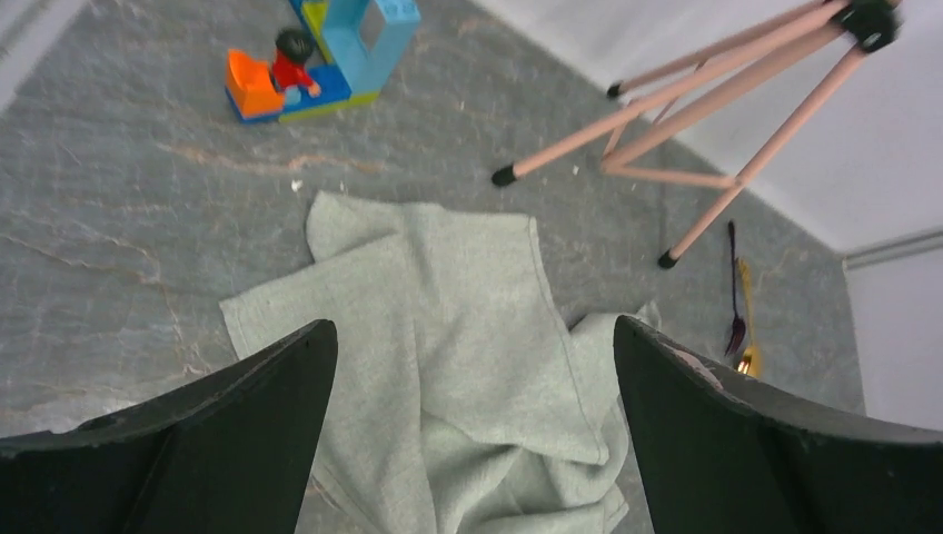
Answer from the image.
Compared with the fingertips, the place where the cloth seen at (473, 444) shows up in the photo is lower.
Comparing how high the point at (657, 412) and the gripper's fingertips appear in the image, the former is lower.
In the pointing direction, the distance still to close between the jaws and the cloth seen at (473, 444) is 65 millimetres.
